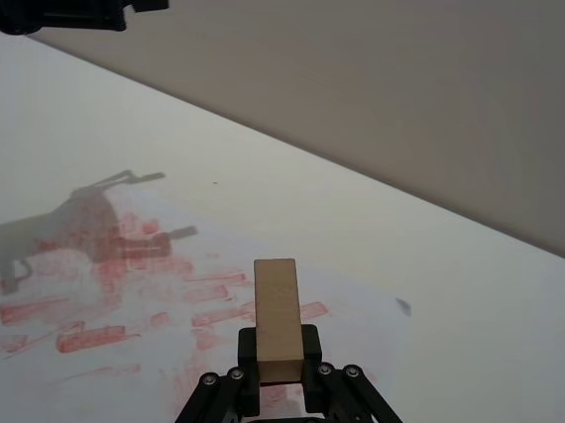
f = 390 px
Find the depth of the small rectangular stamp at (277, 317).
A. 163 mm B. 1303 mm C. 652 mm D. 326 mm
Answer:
A. 163 mm
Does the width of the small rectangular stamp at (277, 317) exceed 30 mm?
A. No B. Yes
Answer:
A. No
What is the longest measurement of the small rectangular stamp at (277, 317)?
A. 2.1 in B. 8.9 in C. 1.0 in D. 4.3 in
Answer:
A. 2.1 in
